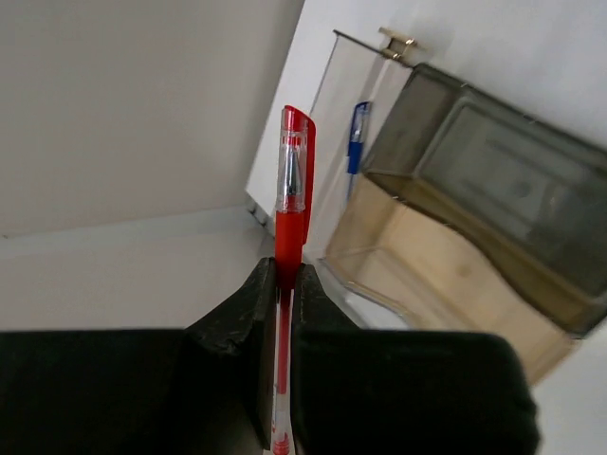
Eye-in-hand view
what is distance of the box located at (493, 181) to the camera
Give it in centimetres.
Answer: roughly 25.8 cm
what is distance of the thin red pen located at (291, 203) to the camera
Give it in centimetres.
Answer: roughly 13.0 cm
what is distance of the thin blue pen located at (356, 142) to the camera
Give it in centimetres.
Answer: roughly 33.5 cm
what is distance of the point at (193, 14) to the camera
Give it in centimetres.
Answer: roughly 34.5 cm
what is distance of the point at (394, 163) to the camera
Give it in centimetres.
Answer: roughly 27.7 cm
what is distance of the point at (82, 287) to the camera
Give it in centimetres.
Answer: roughly 35.0 cm
